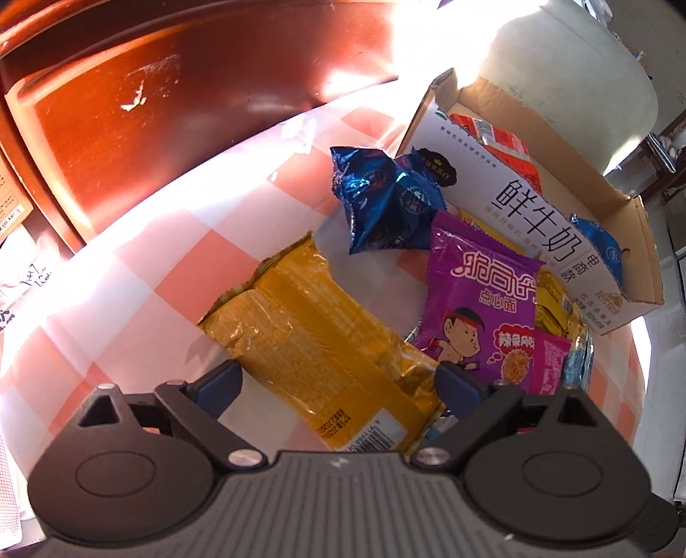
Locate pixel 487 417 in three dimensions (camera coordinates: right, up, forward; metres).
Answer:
(0.041, -0.035, 0.076)

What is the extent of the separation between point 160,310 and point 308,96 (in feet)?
0.724

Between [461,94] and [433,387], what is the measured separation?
37.0 cm

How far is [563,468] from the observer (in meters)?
0.044

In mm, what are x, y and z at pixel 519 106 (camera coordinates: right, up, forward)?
(222, 224, 299)

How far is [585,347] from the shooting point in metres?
0.204

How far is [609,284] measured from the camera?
0.205 meters

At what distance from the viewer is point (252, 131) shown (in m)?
0.233

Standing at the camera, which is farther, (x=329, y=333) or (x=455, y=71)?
(x=455, y=71)

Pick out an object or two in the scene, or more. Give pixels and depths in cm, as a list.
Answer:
- checkered tablecloth [141,274]: 16.5 cm

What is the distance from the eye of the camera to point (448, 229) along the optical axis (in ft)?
0.615

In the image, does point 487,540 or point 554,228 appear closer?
point 487,540

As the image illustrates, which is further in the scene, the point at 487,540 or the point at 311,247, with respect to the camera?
the point at 311,247

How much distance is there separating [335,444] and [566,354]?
0.189 meters

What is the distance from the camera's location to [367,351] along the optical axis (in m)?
0.139

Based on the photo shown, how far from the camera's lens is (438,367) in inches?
5.19

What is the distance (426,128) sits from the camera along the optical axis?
0.217 m

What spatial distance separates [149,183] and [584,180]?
0.472 metres
